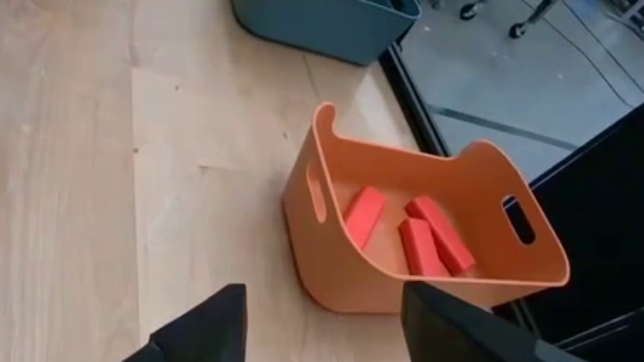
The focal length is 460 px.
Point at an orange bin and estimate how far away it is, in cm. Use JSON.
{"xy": [352, 277], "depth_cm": 27.6}
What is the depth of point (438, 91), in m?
2.531
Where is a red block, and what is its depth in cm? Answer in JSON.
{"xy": [422, 207], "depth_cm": 41.4}
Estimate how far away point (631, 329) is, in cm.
114.3
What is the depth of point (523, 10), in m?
4.062
